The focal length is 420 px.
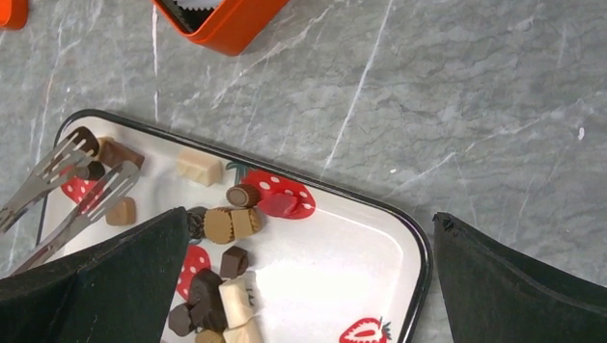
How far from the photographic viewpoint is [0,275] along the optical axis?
0.459 m

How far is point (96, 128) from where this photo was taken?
0.392 metres

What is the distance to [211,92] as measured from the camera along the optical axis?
0.361 meters

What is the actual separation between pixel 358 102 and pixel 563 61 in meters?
0.144

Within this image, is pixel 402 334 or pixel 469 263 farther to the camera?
pixel 402 334

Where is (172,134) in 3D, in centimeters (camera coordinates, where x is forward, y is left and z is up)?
(36.0, 11.1, 3.2)

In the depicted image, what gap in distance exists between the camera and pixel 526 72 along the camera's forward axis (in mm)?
281

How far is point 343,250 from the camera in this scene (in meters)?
0.328

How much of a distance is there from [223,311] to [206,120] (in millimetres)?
162

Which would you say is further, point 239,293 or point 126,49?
point 126,49

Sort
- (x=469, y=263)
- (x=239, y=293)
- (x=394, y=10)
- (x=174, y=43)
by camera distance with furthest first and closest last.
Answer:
(x=174, y=43)
(x=239, y=293)
(x=394, y=10)
(x=469, y=263)

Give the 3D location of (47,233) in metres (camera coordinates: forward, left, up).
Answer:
(0.413, 0.246, -0.060)

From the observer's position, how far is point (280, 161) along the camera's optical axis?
345 mm

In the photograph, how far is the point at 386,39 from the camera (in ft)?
1.019

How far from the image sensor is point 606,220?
10.66 inches

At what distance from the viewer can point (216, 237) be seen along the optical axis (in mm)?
344

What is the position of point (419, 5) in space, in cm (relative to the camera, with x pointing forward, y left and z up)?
(30.1, -8.5, 12.2)

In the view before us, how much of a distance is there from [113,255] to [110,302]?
0.035 feet

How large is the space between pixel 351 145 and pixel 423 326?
0.148 m

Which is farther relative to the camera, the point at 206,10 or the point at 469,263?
the point at 206,10

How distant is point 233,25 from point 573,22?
237mm

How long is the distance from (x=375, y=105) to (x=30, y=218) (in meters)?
0.369

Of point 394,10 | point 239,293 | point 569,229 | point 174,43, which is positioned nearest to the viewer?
point 569,229
